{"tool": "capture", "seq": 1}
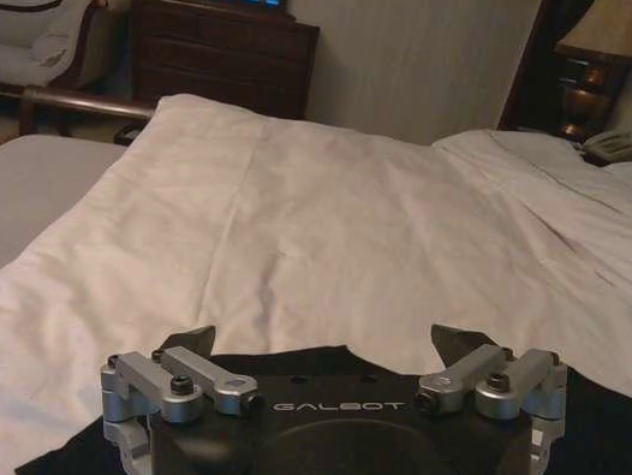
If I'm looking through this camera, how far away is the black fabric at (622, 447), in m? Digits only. 0.54
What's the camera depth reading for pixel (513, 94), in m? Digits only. 3.58
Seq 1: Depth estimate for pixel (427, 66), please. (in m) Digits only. 3.55
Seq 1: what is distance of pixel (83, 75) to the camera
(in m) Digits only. 2.77
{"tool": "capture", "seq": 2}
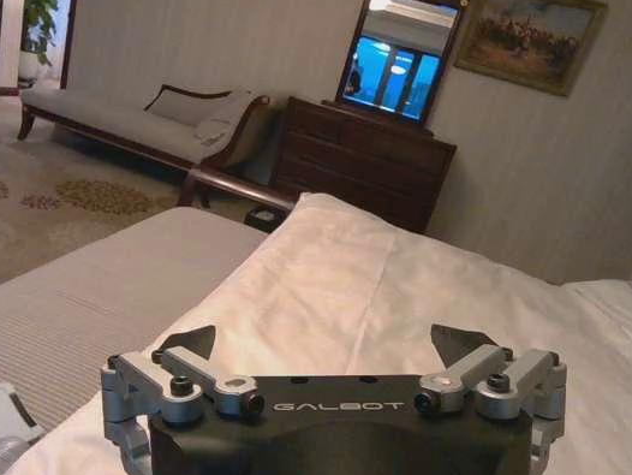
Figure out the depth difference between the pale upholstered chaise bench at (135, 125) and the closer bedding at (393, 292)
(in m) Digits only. 2.09
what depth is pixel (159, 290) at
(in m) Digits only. 1.20
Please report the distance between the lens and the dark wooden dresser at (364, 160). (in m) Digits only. 3.18
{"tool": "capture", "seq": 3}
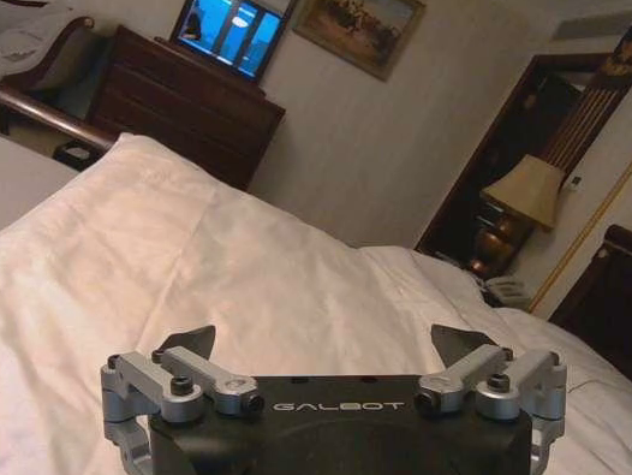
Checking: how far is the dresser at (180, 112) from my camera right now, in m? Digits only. 3.03
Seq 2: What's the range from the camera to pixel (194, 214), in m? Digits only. 1.76
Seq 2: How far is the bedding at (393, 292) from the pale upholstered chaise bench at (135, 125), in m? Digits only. 2.70
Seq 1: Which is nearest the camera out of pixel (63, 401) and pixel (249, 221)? pixel (63, 401)
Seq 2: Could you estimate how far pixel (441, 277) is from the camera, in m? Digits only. 1.36
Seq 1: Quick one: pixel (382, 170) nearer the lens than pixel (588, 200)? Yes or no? no
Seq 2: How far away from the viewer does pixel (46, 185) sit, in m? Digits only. 2.75
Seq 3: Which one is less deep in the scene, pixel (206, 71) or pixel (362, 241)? pixel (206, 71)
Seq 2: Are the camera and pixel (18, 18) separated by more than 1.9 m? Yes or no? yes
